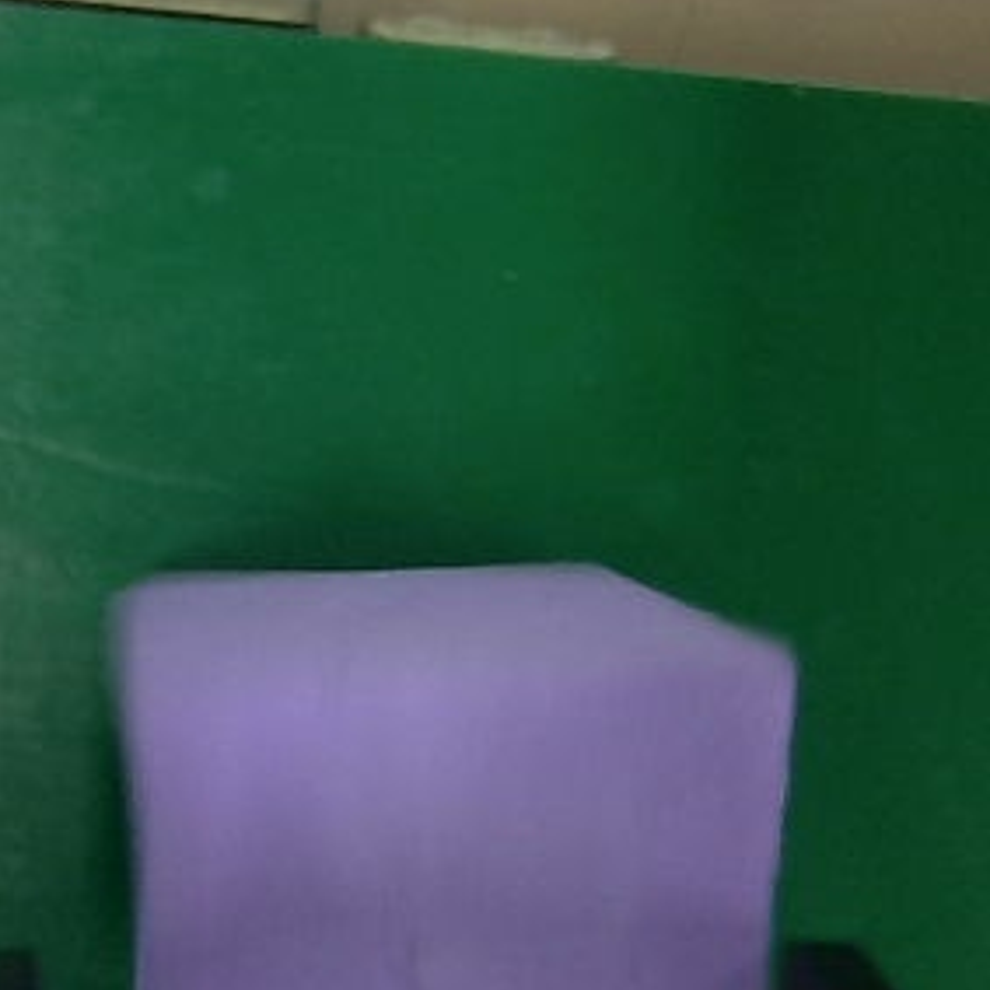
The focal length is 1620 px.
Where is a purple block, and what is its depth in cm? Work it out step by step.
Location: (456, 813)
Edges: (143, 920), (769, 924)
Size in pixels = √((769 − 143)² + (924 − 920)²) = 626 px
Real size ≈ 6.2 cm
Distance from the camera = focal length × real size ÷ size in pixels = 1620 × 6.2 ÷ 626 = 16.0 cm
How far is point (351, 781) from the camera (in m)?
0.160
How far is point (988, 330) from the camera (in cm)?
21.7
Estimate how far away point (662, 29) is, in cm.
27.3
